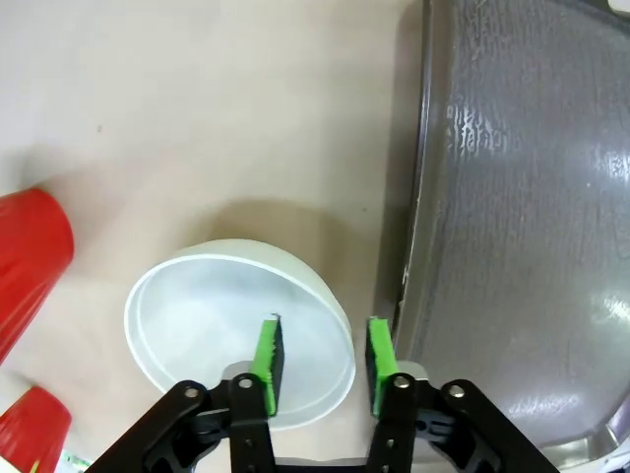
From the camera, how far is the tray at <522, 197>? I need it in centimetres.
About 15.9 cm.
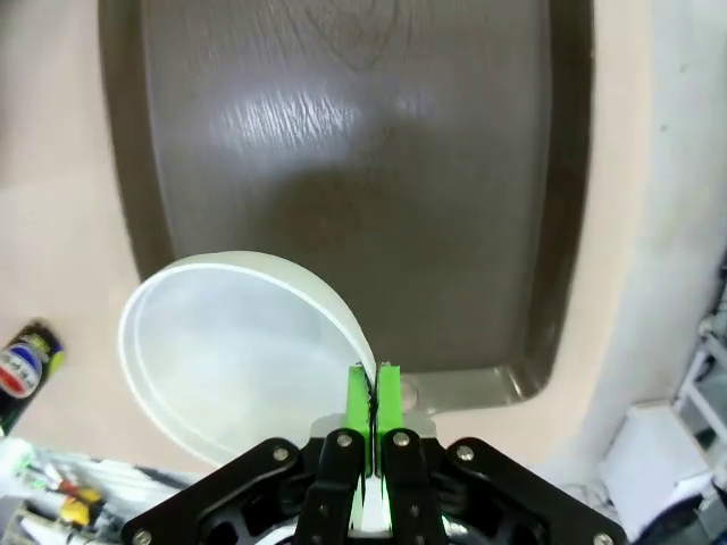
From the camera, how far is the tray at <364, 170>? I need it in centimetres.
About 24.7 cm.
